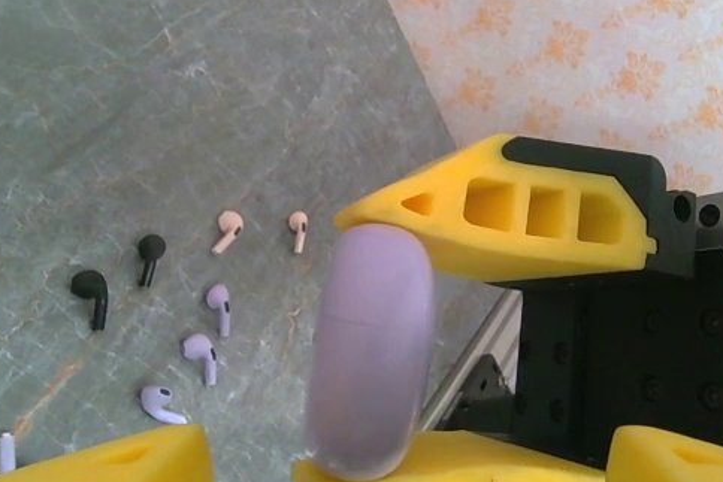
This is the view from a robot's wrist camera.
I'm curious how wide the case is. 2.0 cm.
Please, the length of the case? 4.4 cm.
